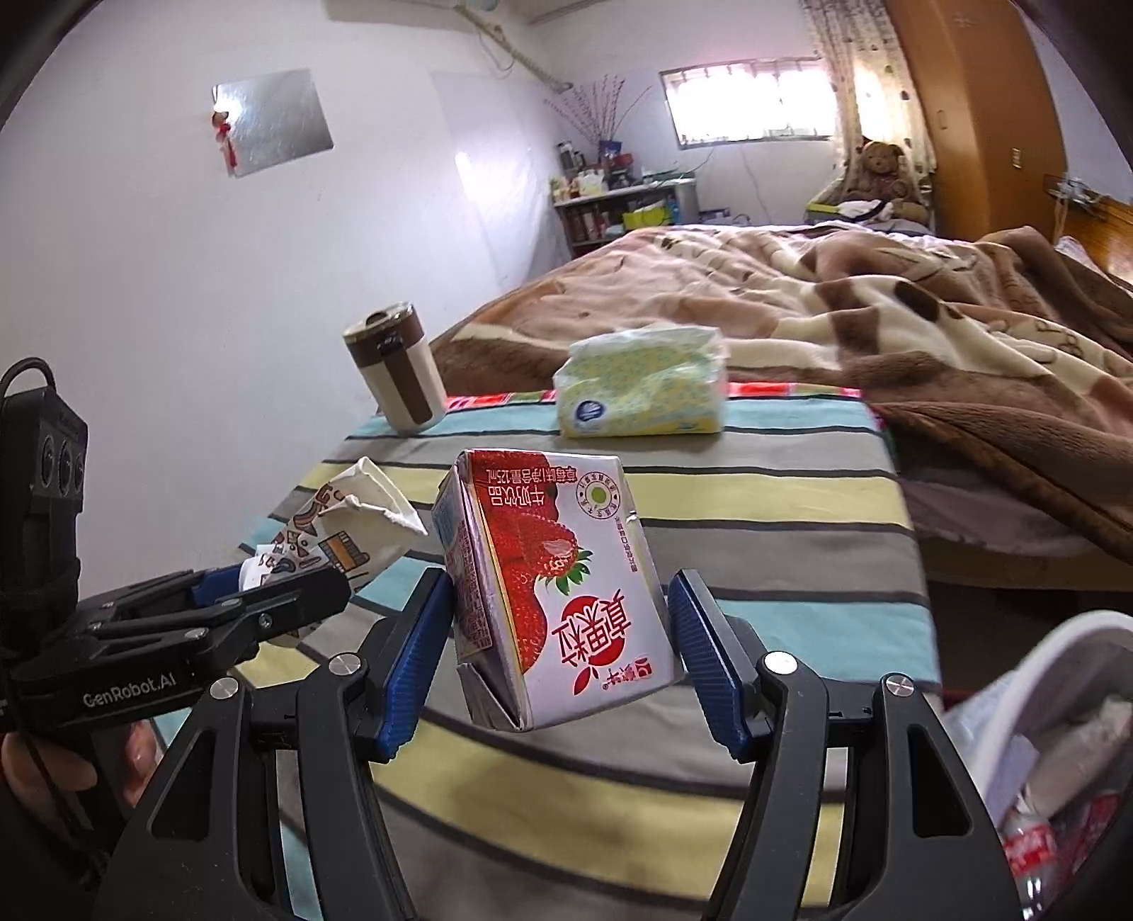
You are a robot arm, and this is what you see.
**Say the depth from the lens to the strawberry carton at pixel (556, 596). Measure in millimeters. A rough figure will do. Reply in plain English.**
104 mm from the camera.

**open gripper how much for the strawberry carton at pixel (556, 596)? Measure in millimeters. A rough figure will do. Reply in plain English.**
roughly 54 mm

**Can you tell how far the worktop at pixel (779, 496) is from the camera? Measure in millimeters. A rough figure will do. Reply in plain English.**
Roughly 249 mm.

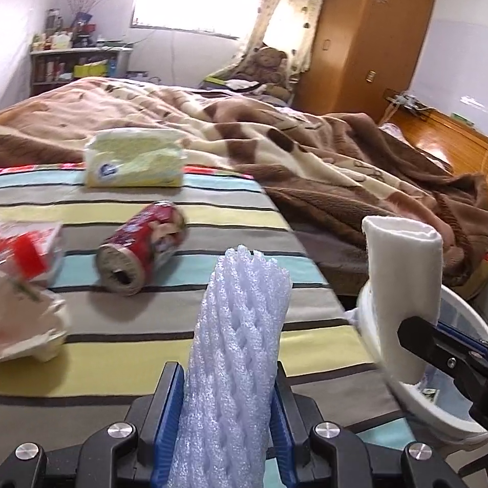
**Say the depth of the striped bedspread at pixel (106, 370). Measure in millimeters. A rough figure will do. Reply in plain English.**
199 mm from the camera.

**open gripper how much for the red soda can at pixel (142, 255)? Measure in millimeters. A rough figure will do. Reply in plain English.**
roughly 45 mm

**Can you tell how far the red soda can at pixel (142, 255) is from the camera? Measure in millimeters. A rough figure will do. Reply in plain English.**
Roughly 233 mm.

